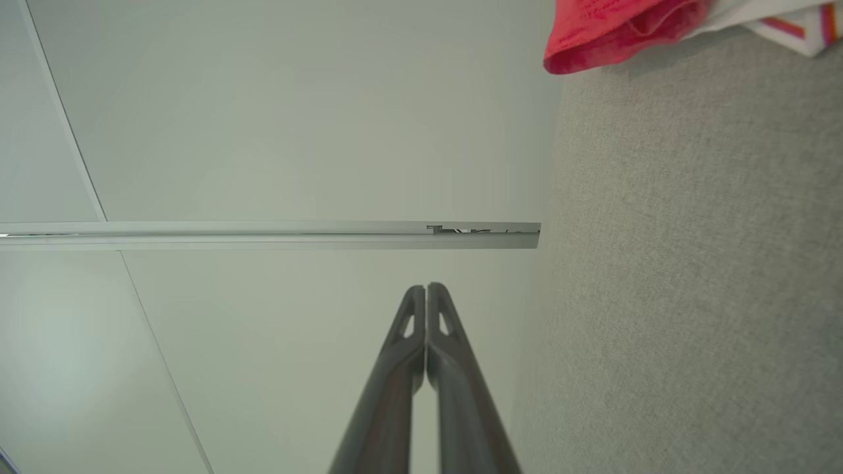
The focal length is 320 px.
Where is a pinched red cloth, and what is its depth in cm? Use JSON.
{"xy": [604, 28], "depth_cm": 15.6}
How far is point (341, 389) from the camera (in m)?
0.954
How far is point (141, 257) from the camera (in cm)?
76.9
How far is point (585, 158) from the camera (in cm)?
28.6
